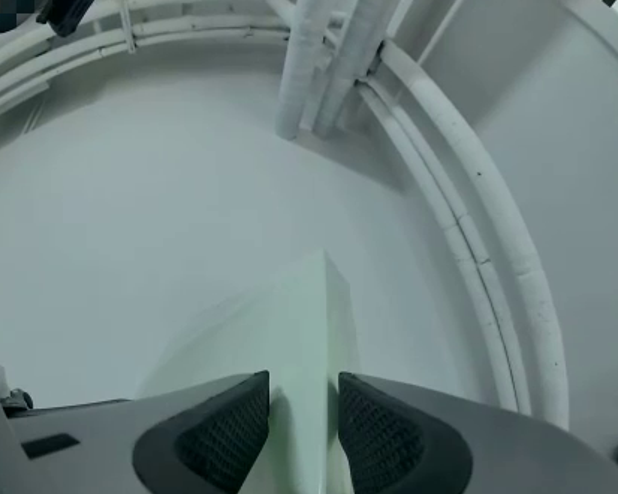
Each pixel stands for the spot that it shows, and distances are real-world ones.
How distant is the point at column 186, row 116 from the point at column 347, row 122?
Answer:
Approximately 86.2 centimetres.
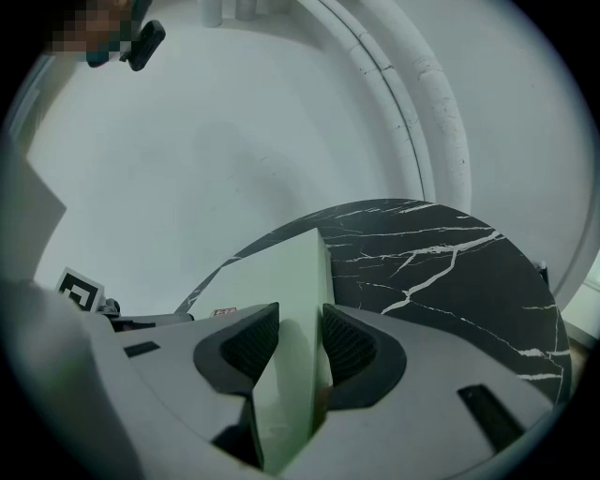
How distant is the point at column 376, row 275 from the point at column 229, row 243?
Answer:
Approximately 56.1 centimetres.
